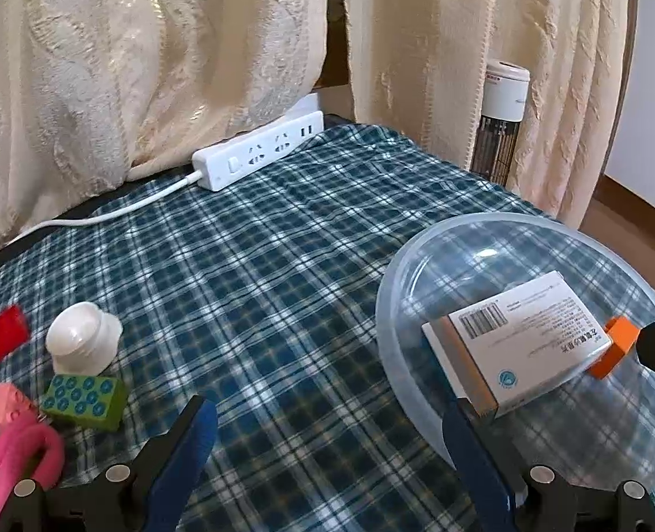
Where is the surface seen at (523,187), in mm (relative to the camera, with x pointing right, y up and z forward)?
(613, 263, 984)

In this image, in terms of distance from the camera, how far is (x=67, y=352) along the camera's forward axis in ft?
0.610

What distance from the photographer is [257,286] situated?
0.254m

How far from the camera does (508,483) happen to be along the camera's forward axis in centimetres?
6.4

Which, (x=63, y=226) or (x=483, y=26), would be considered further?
(x=483, y=26)

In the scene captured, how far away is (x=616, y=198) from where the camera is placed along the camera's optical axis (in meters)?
1.774

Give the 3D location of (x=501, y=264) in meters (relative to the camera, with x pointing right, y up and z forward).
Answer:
(0.140, 0.004, 0.263)

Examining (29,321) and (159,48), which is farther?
(159,48)

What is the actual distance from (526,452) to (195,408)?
166 mm

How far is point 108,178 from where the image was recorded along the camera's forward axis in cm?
35.7

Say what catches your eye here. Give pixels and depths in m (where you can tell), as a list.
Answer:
- green studded block [82, 402]: 0.164 m
- white cap [82, 336]: 0.197 m
- white power strip [261, 149]: 0.395 m
- pink band [9, 468]
- white barcoded box [517, 344]: 0.170 m
- clear plastic bowl [632, 433]

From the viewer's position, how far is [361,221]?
12.21 inches

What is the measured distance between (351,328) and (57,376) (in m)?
0.203

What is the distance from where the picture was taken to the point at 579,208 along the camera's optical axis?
116.0 cm

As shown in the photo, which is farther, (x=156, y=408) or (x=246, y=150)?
(x=246, y=150)

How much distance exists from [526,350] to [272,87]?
1.089ft

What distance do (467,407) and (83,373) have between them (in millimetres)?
233

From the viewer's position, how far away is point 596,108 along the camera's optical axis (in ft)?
2.932
